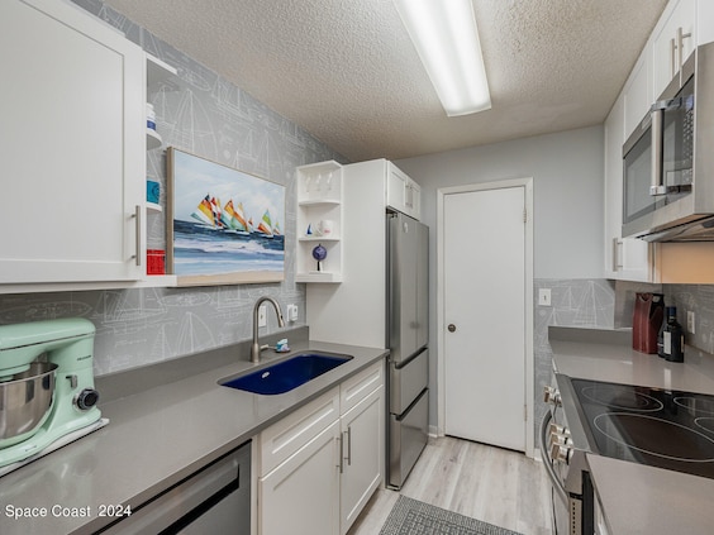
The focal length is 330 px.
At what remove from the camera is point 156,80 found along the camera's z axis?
4.42ft

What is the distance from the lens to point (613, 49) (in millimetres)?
1479

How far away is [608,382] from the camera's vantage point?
1.41 metres

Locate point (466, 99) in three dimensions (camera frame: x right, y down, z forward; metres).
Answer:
(0.60, -0.93, 1.82)

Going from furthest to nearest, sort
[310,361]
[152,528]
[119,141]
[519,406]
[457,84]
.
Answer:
1. [519,406]
2. [310,361]
3. [457,84]
4. [119,141]
5. [152,528]

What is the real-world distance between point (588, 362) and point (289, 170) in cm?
208

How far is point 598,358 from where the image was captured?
71.1 inches

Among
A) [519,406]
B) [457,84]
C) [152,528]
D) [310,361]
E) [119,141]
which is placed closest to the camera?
[152,528]

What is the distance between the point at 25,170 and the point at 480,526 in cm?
241

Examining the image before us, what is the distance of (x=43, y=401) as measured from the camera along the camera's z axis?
90cm

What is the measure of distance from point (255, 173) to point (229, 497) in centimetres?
154

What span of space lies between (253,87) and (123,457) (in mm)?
1759

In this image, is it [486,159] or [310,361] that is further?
[486,159]

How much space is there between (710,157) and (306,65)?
5.06ft

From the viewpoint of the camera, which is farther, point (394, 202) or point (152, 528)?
point (394, 202)

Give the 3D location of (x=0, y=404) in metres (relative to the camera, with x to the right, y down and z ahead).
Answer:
(-0.86, 0.33, 0.81)

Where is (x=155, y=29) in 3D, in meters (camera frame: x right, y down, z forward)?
(-0.84, -0.99, 1.38)

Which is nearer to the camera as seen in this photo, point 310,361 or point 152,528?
point 152,528

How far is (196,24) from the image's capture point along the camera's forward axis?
1349mm

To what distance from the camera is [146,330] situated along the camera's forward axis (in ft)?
4.54

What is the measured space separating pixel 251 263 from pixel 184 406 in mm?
854

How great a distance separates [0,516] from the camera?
0.67m

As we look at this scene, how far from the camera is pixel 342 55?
1.52 metres
